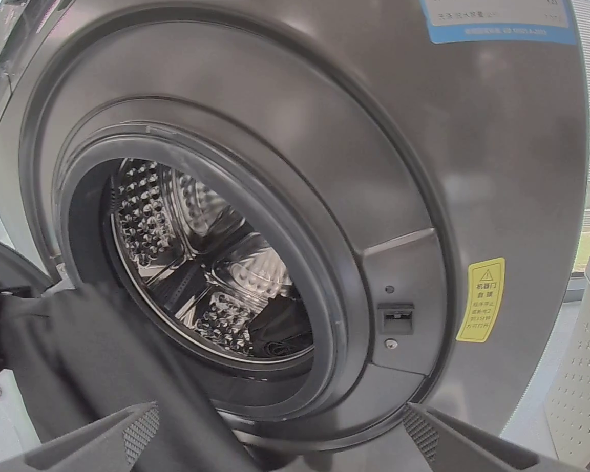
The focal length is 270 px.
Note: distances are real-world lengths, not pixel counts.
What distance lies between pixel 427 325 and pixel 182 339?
0.340 metres

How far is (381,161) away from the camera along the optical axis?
11.9 cm

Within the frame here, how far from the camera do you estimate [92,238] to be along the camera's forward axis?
0.267 meters

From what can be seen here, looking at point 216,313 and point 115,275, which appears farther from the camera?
point 216,313

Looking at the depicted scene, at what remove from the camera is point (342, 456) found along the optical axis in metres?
0.250

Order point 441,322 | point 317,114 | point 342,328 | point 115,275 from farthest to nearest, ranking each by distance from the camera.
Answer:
point 115,275, point 342,328, point 441,322, point 317,114

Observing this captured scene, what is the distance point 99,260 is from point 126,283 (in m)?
0.058

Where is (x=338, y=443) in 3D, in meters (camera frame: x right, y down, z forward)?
(0.052, 0.224, 0.237)

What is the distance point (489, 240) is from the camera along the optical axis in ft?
0.360

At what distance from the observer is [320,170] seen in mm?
132

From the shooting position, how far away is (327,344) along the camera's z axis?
171mm

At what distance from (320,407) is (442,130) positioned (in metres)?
0.243

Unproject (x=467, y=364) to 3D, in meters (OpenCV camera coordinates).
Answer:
(0.111, 0.077, 0.139)

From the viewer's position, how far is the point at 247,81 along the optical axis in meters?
0.122

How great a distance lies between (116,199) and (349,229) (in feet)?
0.872

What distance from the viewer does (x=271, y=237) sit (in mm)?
150

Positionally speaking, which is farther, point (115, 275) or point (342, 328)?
point (115, 275)

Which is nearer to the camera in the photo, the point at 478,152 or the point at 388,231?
the point at 478,152

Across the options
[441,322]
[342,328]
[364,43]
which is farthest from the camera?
[342,328]

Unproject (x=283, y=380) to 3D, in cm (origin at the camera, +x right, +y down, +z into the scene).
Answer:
(-1.2, 17.3, 29.1)

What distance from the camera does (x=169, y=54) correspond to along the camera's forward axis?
12.5 centimetres

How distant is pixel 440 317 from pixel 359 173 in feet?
0.307

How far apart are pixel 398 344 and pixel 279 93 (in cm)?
16.0
